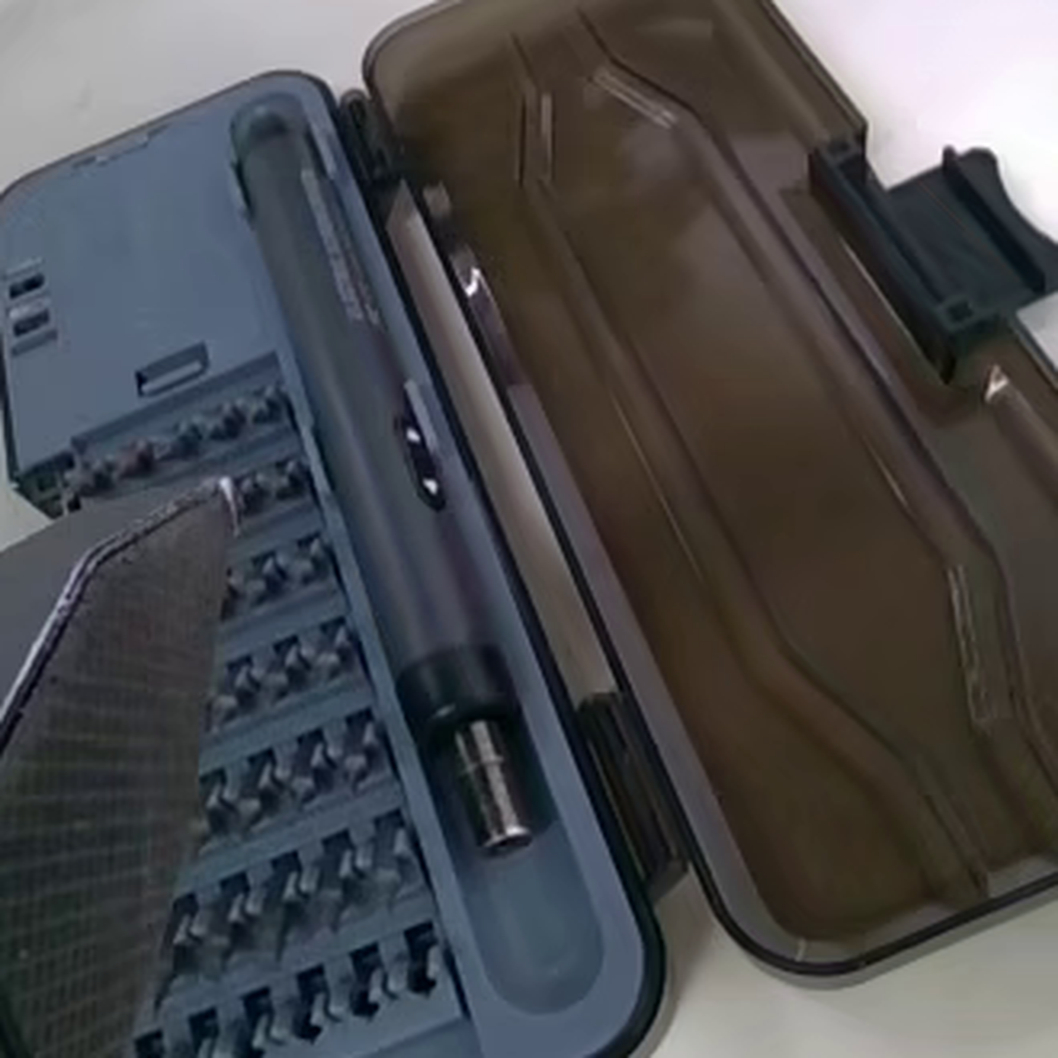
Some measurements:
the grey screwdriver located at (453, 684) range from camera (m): 0.184
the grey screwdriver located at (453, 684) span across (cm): 1.7
